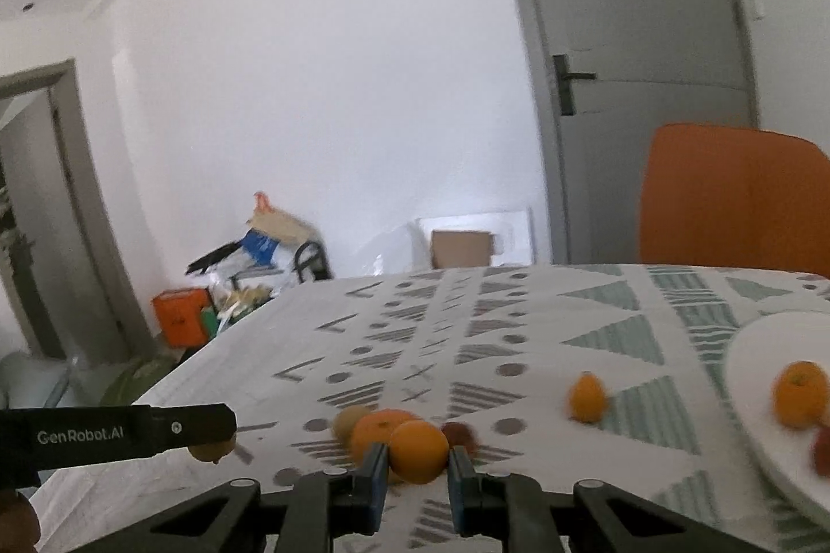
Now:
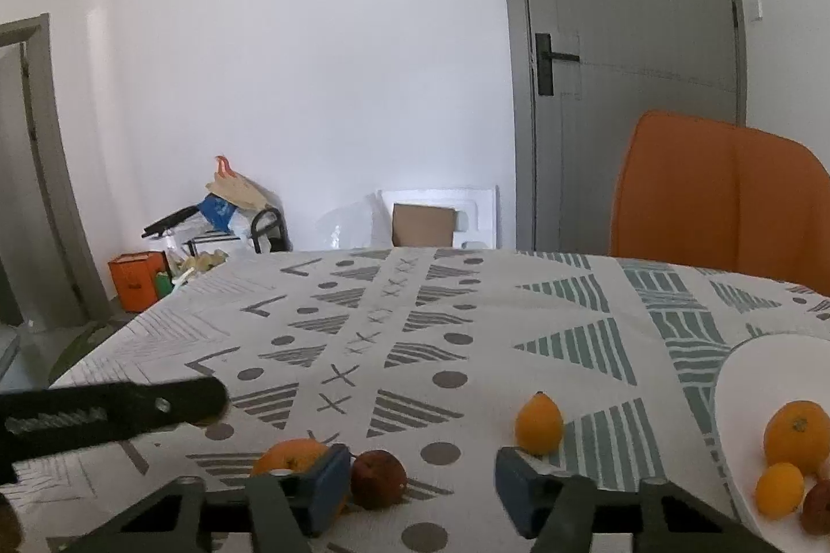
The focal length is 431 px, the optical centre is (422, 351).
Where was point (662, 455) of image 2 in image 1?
[689, 418]
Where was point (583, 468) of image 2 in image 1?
[625, 431]
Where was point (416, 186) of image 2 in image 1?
[452, 212]
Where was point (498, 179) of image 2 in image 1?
[529, 200]
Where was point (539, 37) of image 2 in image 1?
[556, 59]
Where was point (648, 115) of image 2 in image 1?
[663, 128]
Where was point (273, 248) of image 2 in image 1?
[317, 278]
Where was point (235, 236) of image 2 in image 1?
[279, 270]
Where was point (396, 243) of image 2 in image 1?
[437, 267]
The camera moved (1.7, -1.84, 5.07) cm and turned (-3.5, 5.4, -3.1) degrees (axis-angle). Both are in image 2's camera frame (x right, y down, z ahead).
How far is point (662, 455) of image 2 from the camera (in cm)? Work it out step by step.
Match in image 1: (689, 418)
Lens distortion: too large to triangulate
Depth by eye ≈ 18.2 cm
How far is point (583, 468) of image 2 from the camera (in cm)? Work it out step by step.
Match in image 1: (625, 431)
Lens distortion: too large to triangulate
Depth by eye ≈ 18.6 cm
